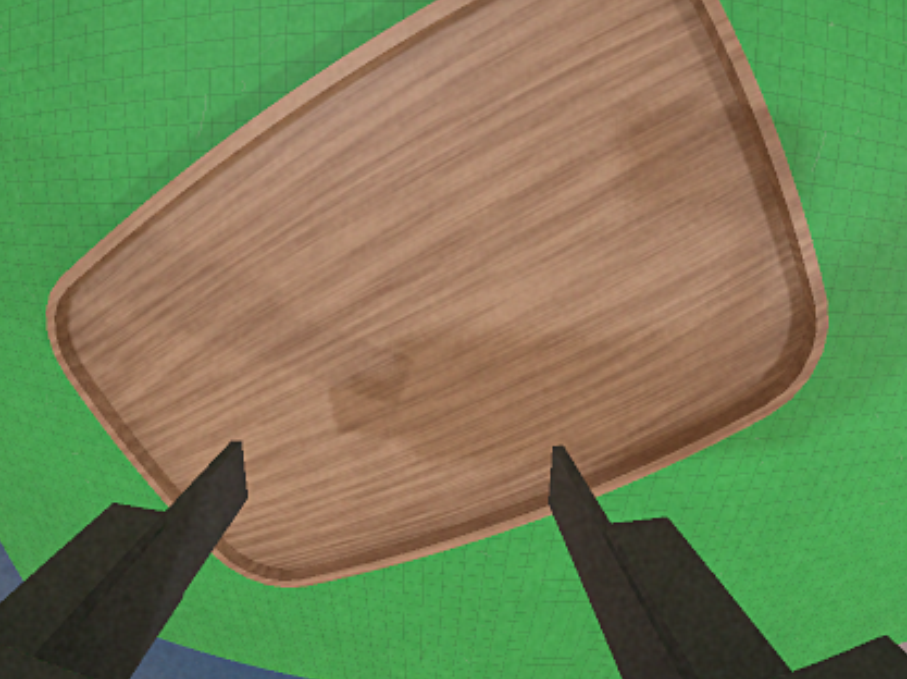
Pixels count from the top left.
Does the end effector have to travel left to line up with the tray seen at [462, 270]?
no

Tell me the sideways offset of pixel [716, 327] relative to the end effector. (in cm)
10.8 cm to the right

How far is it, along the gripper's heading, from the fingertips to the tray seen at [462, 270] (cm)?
3.1 cm

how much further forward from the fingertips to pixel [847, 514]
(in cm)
4.6 cm

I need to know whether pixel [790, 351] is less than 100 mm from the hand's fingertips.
no

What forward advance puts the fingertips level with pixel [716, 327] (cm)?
2.6 cm

